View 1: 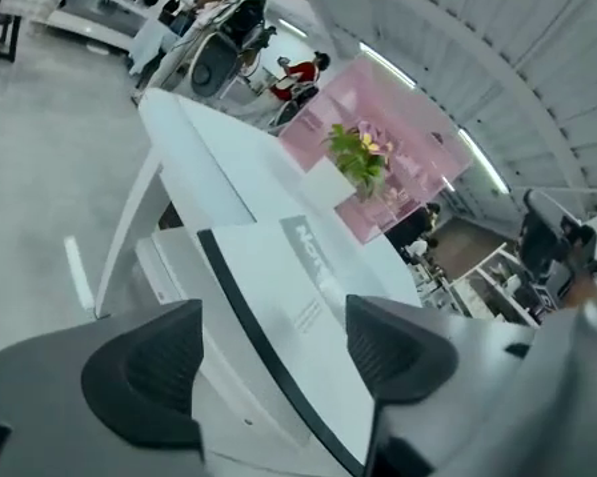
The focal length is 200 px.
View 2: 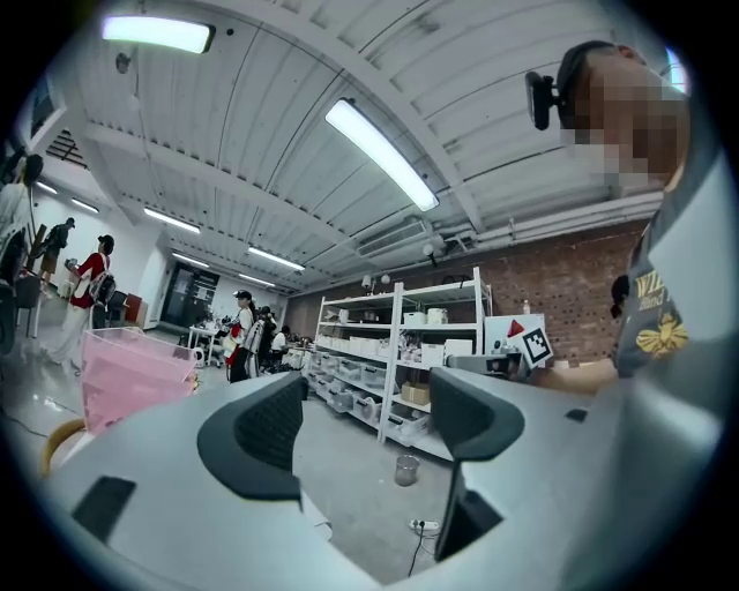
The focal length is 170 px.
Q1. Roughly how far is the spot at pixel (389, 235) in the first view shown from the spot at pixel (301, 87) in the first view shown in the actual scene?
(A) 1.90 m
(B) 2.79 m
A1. B

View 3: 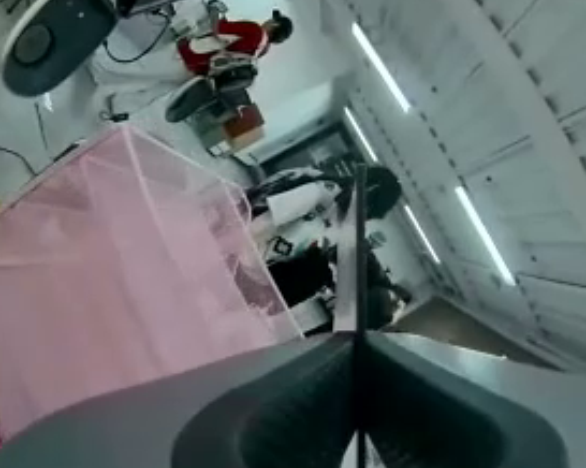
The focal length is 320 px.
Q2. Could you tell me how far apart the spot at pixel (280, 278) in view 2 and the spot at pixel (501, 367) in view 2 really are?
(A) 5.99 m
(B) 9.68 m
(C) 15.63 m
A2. A

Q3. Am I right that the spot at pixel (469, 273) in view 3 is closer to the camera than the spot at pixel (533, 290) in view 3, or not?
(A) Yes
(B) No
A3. B

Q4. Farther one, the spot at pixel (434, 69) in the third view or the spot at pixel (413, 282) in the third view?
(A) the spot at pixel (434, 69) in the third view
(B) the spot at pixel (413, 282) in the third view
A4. B

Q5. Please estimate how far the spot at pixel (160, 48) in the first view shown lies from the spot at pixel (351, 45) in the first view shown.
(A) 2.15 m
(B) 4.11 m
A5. B

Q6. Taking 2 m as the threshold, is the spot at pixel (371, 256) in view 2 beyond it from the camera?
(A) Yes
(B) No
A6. A

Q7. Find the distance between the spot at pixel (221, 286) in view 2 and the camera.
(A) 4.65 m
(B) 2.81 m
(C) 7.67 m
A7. A

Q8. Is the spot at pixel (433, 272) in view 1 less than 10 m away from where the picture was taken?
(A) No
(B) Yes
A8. B

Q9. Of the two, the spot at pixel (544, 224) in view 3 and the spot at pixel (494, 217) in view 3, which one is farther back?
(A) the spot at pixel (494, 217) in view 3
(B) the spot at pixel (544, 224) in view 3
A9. A

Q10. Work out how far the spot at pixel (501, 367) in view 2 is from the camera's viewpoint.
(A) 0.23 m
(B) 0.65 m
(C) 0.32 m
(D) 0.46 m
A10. A

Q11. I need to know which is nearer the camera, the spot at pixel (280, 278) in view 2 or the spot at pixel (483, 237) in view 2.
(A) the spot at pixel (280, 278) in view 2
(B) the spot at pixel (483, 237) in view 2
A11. B

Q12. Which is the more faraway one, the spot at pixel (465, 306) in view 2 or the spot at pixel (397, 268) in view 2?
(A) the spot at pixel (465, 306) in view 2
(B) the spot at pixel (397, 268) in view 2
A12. B

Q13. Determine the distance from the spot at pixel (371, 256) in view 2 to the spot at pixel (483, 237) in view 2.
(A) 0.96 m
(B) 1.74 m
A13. B

